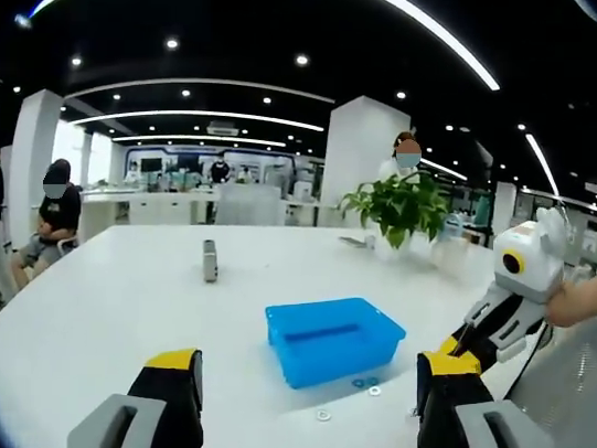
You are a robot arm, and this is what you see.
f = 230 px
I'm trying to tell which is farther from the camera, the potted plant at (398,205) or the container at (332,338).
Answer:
That would be the potted plant.
